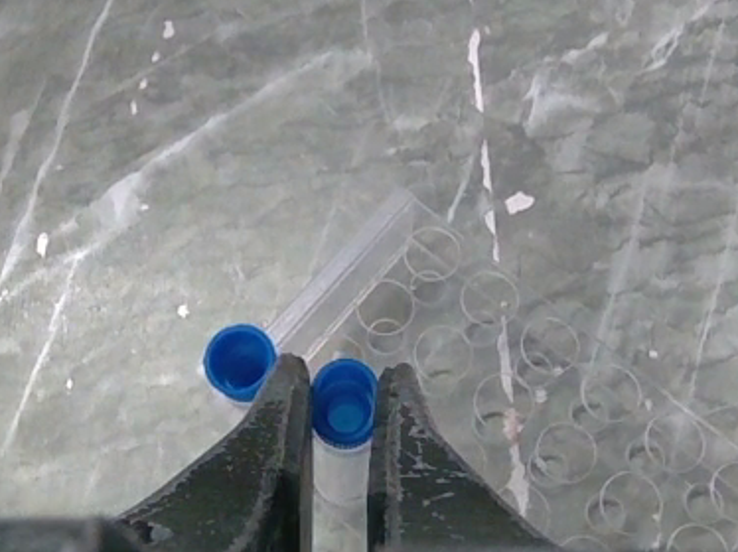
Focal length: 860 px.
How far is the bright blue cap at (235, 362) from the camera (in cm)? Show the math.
Physical size ≈ 1.3 cm
Edge pixels: (219, 390), (257, 328)
Size in the image = √((257 − 219)² + (390 − 328)²) = 73 px
Distance = focal length × physical size ÷ size in the image = 860 × 1.3 ÷ 73 = 15.3 cm
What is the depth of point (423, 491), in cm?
8.9
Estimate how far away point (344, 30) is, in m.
0.28
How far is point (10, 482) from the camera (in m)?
0.23
